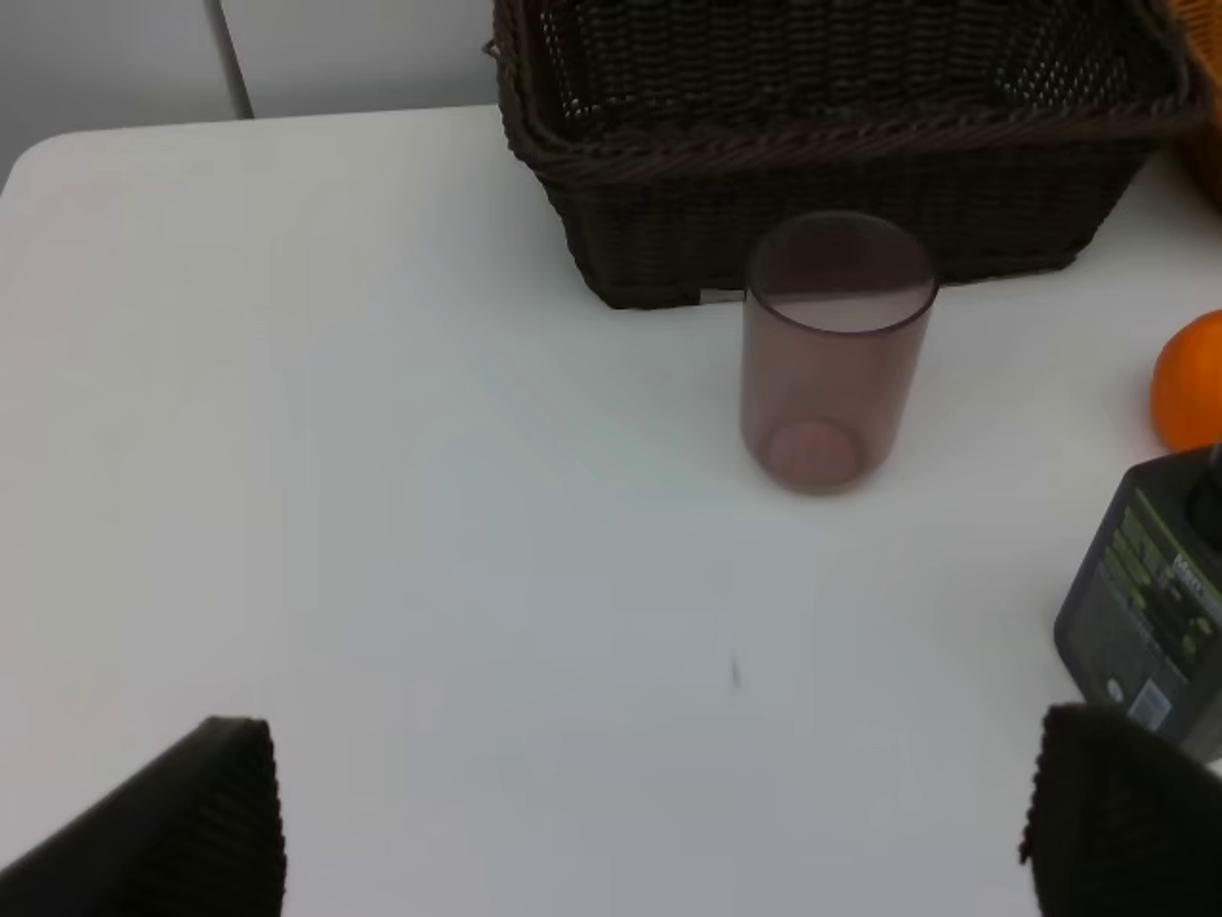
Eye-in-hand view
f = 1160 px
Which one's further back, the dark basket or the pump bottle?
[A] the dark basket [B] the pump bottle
[A] the dark basket

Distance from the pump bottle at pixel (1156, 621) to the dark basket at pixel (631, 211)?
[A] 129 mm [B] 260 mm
[B] 260 mm

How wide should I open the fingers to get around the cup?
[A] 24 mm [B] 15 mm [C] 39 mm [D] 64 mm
[D] 64 mm

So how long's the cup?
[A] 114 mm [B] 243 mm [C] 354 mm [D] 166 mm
[A] 114 mm

